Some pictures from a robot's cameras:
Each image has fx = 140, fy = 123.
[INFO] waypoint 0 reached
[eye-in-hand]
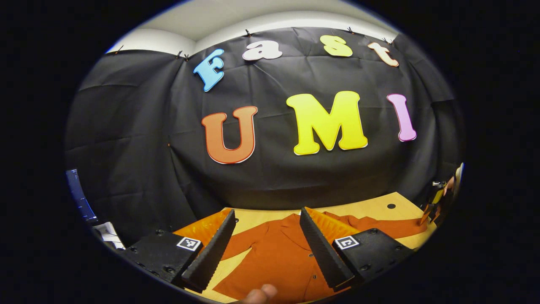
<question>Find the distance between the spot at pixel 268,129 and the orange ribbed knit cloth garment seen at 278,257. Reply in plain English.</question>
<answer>The actual distance between the spot at pixel 268,129 and the orange ribbed knit cloth garment seen at 278,257 is close to 582 mm.</answer>
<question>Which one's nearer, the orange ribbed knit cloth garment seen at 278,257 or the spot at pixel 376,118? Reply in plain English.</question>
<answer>For the orange ribbed knit cloth garment seen at 278,257 versus the spot at pixel 376,118, closer to the camera is the orange ribbed knit cloth garment seen at 278,257.</answer>
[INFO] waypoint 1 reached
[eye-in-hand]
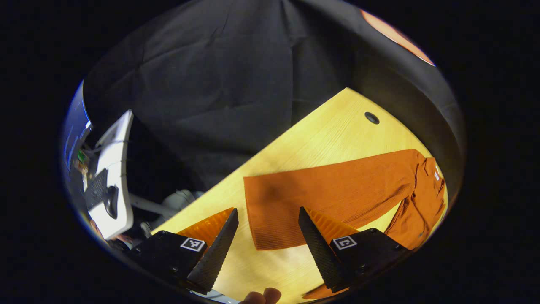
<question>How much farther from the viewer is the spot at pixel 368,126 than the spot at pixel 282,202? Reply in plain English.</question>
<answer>The camera's distance to the spot at pixel 368,126 is greater than its distance to the spot at pixel 282,202 by 90 mm.</answer>
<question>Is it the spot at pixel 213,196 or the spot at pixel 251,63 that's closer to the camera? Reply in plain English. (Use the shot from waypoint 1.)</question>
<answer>Depth-wise, of the spot at pixel 213,196 and the spot at pixel 251,63, the nearer is the spot at pixel 213,196.</answer>
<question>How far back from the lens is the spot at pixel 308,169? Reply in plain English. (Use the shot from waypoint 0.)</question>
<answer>The z-distance from the camera to the spot at pixel 308,169 is 570 mm.</answer>
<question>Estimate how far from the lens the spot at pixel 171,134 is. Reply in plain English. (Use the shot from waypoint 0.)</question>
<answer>The range from the camera to the spot at pixel 171,134 is 644 mm.</answer>
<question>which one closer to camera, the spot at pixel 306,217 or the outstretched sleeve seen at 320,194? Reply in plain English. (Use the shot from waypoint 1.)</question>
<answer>From the camera's viewpoint, the closer of the spot at pixel 306,217 and the outstretched sleeve seen at 320,194 is the spot at pixel 306,217.</answer>
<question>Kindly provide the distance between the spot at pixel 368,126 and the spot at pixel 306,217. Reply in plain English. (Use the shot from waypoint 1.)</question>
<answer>Measured in 3D, the distance from the spot at pixel 368,126 to the spot at pixel 306,217 is 298 mm.</answer>
